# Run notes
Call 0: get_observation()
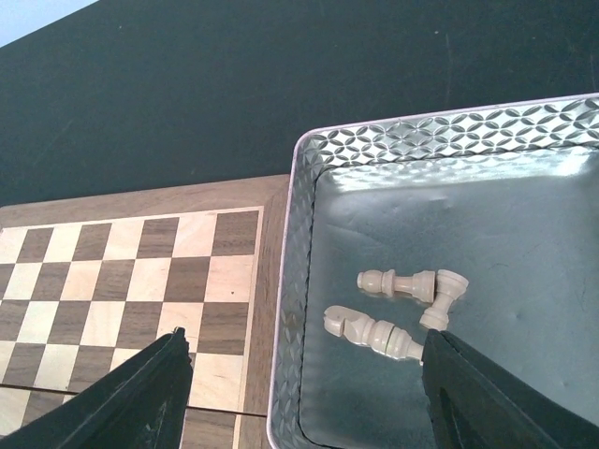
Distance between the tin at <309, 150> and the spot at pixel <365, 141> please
roughly 35 mm
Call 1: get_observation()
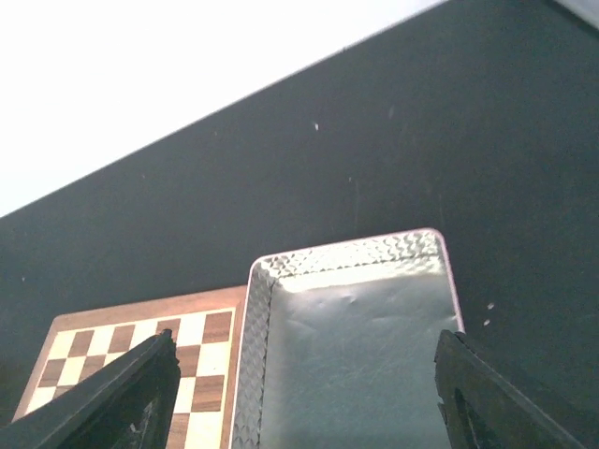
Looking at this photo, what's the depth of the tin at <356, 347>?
Around 308 mm.
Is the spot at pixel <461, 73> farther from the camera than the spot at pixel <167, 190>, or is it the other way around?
It would be the spot at pixel <167, 190>.
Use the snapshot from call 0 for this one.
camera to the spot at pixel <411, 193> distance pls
229 mm or so.
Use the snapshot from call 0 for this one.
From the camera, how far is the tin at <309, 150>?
Somewhere near 222 mm.
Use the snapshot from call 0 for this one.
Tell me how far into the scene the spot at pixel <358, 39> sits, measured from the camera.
Approximately 295 mm.
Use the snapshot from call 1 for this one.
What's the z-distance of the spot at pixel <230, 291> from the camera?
Around 366 mm.
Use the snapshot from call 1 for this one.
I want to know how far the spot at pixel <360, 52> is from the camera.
Roughly 535 mm.
